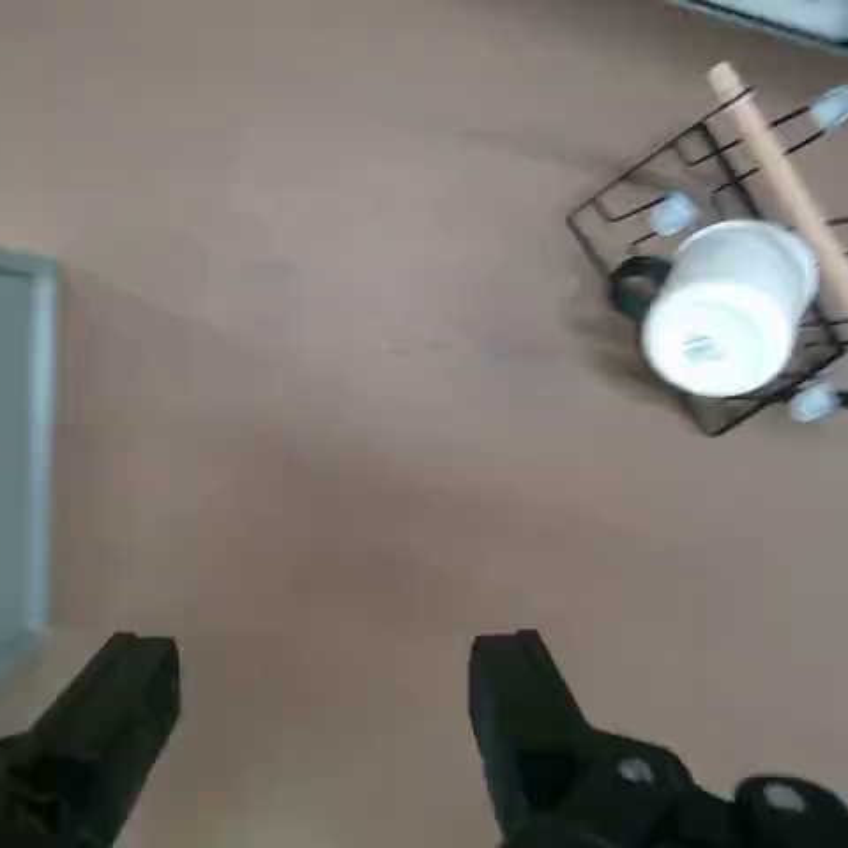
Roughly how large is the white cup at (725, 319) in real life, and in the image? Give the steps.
Actual span: about 12.4 cm
Endpoints: (690, 393), (772, 224)
Span in pixels = sqrt((772 - 690)^2 + (393 - 224)^2) = 188 px
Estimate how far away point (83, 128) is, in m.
0.58
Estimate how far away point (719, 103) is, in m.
0.56
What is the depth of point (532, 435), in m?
0.59
